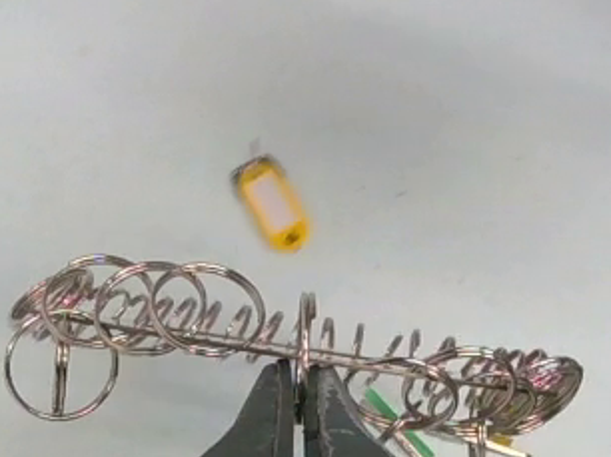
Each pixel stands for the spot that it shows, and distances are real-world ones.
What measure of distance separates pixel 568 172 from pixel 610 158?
24mm

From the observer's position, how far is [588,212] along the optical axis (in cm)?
39.6

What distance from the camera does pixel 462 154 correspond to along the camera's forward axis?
1.331ft

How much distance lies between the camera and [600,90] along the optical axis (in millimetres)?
420

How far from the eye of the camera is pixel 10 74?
1.399 feet

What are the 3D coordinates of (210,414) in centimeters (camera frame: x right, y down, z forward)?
(-4.4, 8.7, 36.0)

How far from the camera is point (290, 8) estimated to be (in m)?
0.44

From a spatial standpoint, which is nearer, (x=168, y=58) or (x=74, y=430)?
(x=74, y=430)

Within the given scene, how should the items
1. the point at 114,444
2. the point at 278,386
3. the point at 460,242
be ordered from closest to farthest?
the point at 278,386 → the point at 114,444 → the point at 460,242

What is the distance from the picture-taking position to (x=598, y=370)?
368 millimetres

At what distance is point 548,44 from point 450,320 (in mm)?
164

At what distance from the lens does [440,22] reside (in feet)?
1.42

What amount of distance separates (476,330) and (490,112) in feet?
0.39

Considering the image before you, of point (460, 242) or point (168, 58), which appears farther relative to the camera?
point (168, 58)

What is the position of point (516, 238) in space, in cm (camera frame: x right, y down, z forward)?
(10.5, 0.5, 39.1)

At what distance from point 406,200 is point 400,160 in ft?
0.07

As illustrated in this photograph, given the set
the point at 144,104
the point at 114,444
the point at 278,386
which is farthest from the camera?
the point at 144,104

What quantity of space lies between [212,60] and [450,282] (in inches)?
6.83

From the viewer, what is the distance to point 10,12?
17.33 inches

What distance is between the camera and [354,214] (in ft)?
1.29

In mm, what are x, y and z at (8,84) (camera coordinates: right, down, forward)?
(-159, -76, 424)

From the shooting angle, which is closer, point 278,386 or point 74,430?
point 278,386

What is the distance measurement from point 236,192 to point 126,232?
5.9 cm
